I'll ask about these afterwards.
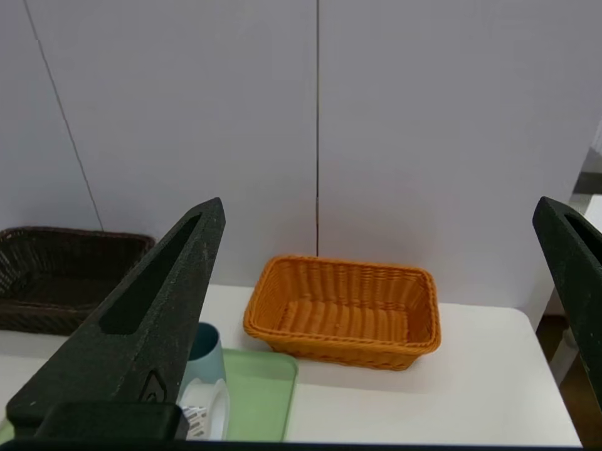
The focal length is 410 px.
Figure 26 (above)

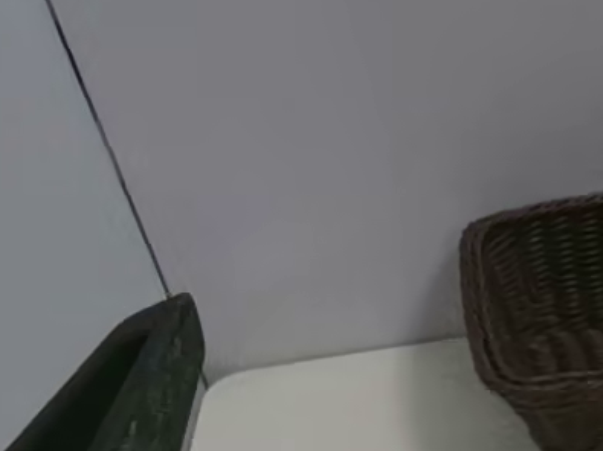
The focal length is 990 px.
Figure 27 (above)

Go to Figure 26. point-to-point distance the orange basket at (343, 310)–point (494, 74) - 45 centimetres.
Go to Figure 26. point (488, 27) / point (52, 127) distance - 67 centimetres.
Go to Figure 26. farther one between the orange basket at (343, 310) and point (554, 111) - The orange basket at (343, 310).
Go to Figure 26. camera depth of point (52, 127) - 69 centimetres.
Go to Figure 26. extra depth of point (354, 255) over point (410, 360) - 14 centimetres.
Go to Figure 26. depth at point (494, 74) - 52 centimetres.
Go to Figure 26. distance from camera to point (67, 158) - 71 centimetres.
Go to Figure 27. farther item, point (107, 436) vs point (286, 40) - Point (286, 40).
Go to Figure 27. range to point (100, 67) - 67 centimetres.
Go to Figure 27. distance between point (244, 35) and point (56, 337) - 22 centimetres.
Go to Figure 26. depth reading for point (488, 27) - 49 centimetres.
